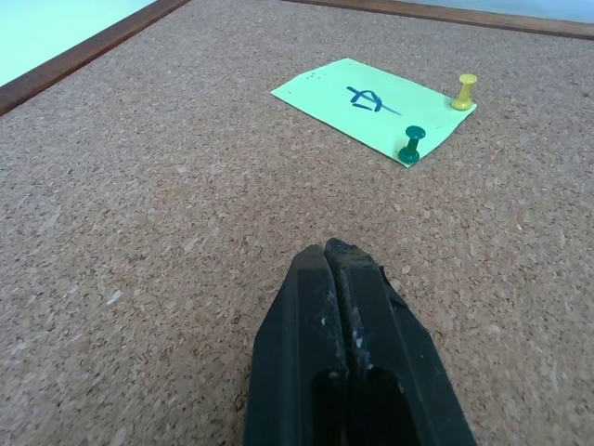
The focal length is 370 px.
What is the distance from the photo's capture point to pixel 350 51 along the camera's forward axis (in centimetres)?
19.8

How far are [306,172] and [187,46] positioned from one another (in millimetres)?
125

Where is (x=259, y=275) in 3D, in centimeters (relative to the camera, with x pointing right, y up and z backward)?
(-1.1, -1.4, -10.6)

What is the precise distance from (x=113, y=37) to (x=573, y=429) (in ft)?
0.865

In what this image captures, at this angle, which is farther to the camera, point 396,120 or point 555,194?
point 396,120

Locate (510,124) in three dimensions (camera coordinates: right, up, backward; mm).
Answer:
(89, 42, -152)

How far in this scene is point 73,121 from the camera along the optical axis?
0.158m

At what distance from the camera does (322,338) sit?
0.203 ft

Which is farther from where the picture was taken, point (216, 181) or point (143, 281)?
point (216, 181)

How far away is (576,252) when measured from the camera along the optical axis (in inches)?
4.31

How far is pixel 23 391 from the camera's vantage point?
0.282ft

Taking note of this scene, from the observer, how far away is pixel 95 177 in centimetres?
13.3

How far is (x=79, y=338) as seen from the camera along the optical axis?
0.094 metres

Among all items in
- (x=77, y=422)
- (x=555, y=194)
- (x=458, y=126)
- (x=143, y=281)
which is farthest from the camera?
(x=458, y=126)

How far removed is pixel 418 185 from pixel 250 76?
4.03 inches

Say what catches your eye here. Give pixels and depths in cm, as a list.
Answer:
- green pushpin (409, 150): 13.5 cm
- yellow pushpin (464, 90): 15.1 cm

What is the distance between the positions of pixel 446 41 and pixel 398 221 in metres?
0.144

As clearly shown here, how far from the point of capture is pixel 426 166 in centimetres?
13.5
